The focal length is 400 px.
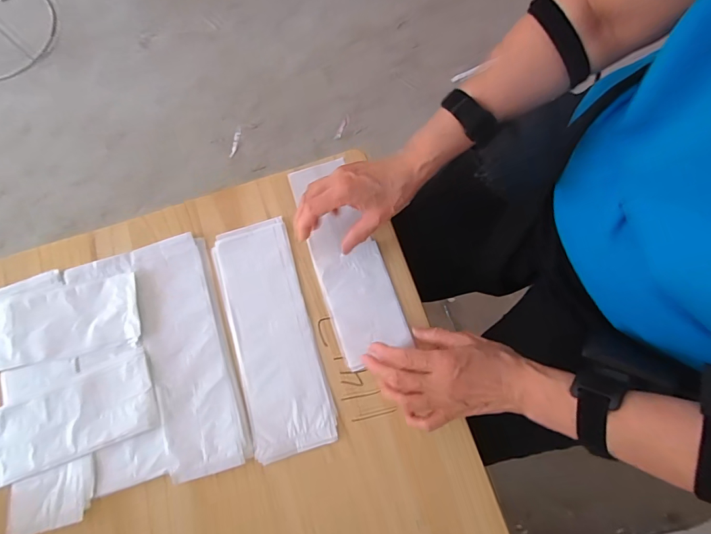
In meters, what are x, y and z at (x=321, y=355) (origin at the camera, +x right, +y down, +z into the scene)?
(-0.039, 0.099, 0.452)

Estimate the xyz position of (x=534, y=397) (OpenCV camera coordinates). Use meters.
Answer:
(0.155, 0.113, 0.358)

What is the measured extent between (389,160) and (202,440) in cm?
35.1

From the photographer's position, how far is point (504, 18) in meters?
1.061

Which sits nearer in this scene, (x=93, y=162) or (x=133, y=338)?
(x=133, y=338)

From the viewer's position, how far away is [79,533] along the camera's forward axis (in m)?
0.425

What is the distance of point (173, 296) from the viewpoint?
1.502 ft

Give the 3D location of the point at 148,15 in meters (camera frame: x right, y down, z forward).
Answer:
(-0.582, -0.706, 1.080)

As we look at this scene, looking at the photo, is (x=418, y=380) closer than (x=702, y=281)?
No

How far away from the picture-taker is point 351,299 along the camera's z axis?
18.29 inches

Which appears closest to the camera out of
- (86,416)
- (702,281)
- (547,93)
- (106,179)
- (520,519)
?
(702,281)

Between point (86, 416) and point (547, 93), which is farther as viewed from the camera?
point (86, 416)

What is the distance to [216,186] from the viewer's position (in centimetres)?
99.7

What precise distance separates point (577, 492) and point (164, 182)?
1.140 meters

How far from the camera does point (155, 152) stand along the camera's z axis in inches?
38.82

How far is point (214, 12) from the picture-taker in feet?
3.553

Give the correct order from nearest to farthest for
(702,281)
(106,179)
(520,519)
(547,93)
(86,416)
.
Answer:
(702,281) → (547,93) → (86,416) → (520,519) → (106,179)

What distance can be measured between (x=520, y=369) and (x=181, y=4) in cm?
127.7

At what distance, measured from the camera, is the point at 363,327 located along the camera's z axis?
45.7cm

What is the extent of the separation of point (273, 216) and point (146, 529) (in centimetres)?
37.2

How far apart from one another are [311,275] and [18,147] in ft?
3.333

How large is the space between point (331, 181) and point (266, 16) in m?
0.929

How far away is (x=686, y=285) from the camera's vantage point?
307 mm
